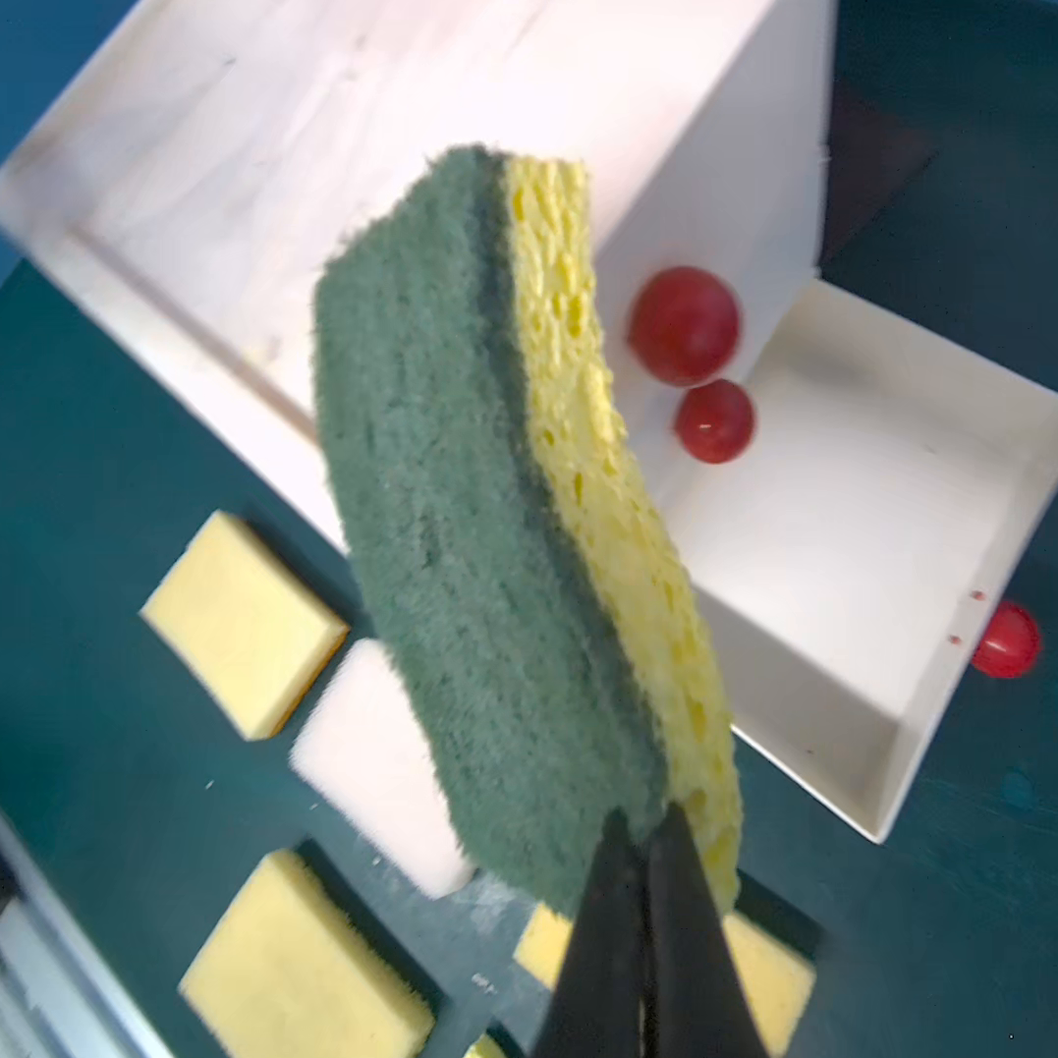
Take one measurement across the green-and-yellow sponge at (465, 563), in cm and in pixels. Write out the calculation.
Actual span ≈ 5.1 cm
Edges: (361, 591), (656, 512)
Span in pixels = √((656 - 361)² + (591 - 512)²) = 305 px
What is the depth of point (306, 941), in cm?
32.7
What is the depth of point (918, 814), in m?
0.301
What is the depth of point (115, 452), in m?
0.483
